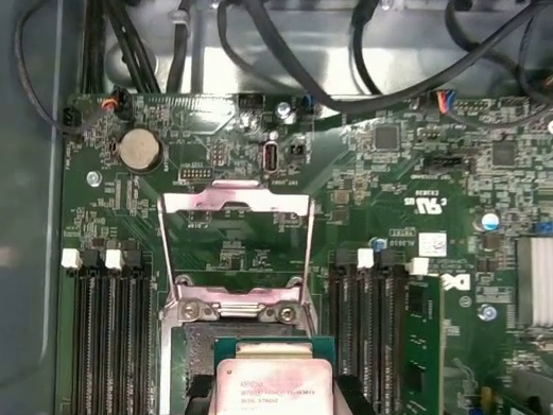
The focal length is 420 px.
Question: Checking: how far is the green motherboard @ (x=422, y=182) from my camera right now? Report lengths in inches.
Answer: 8.4

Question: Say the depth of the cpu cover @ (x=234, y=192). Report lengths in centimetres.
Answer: 20.8

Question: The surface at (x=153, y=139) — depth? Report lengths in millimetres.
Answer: 205

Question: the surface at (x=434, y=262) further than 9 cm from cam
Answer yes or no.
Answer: yes

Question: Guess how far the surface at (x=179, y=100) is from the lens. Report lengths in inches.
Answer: 8.4

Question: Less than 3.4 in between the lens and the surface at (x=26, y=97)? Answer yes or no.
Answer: no

